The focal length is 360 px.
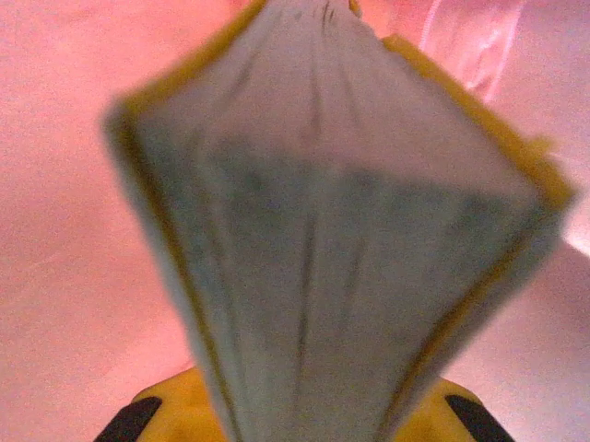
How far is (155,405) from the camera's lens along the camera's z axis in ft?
0.20
